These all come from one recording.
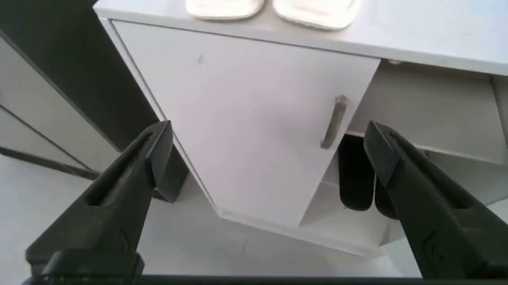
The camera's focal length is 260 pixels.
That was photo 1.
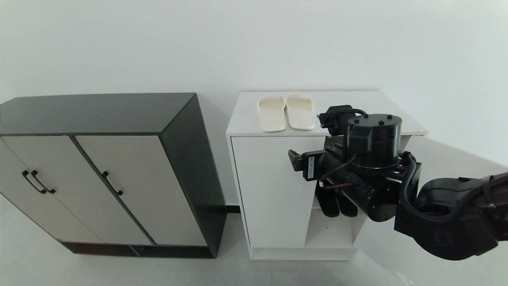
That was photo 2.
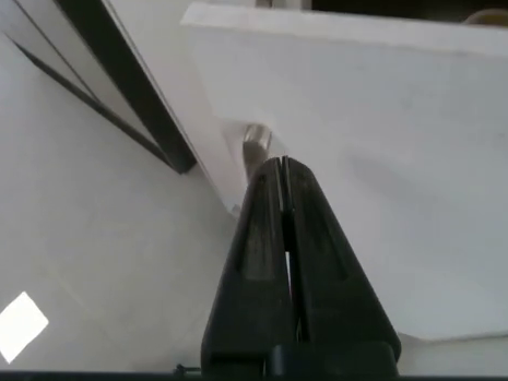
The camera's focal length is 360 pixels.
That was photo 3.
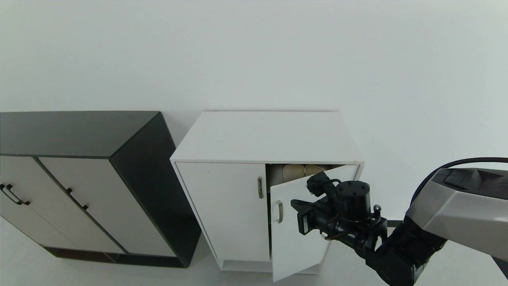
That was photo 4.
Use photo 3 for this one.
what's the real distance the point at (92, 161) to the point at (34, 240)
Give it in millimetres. 275 mm
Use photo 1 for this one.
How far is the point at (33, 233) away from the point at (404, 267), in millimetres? 1307 mm
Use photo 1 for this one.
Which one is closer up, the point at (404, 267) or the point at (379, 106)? The point at (379, 106)
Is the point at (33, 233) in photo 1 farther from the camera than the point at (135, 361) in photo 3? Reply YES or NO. YES
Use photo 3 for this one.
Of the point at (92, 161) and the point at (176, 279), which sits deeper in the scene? The point at (92, 161)
